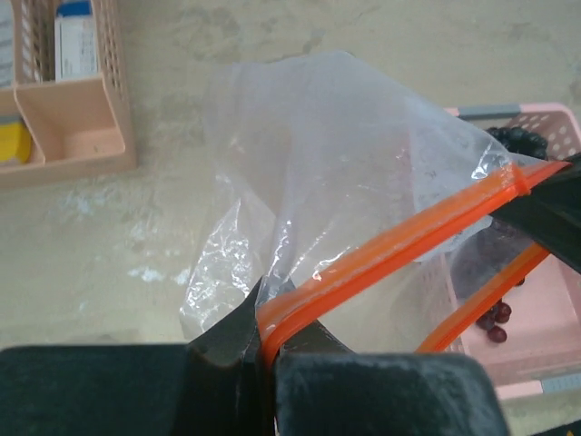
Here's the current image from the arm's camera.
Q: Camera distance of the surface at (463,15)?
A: The camera is 55.4 centimetres from the surface at (463,15).
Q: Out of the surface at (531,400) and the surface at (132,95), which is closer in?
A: The surface at (531,400) is closer to the camera.
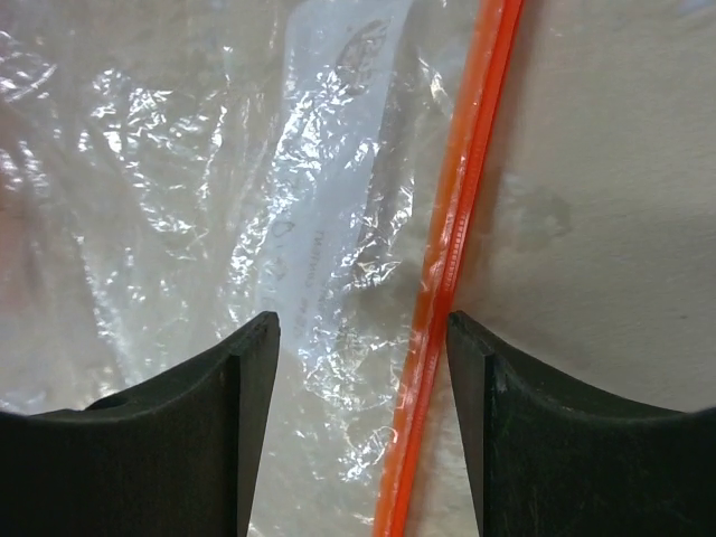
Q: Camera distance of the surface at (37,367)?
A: The camera is 31.2 centimetres from the surface at (37,367).
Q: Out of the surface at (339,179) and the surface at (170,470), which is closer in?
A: The surface at (170,470) is closer to the camera.
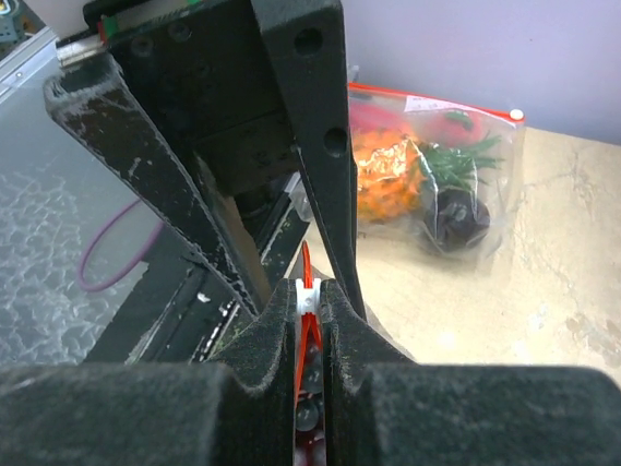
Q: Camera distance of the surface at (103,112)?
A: The camera is 11.0 centimetres from the surface at (103,112).
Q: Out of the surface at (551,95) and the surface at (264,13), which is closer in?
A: The surface at (264,13) is closer to the camera.
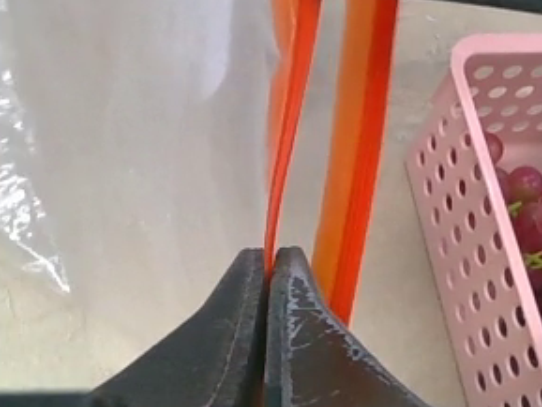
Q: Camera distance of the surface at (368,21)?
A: The camera is 12.3 centimetres from the surface at (368,21).
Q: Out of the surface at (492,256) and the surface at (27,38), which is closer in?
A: The surface at (492,256) is closer to the camera.
